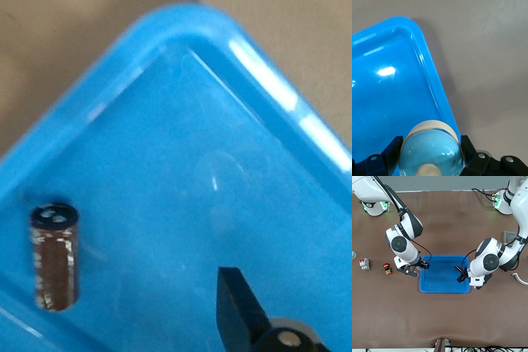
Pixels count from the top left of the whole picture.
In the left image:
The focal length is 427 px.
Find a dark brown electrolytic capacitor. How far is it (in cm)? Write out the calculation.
Pixel: (55, 257)
Edge pixels: (54, 203), (54, 311)
Apparent span = 311 − 203 = 108 px
Physical span ≈ 6.7 cm
Distance from the camera = focal length × physical span ÷ apparent span = 427 × 6.7 ÷ 108 = 26.5 cm
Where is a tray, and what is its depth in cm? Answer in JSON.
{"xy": [257, 180], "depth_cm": 26.0}
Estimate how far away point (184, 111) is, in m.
0.24
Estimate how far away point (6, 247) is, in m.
0.28
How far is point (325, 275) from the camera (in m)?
0.29
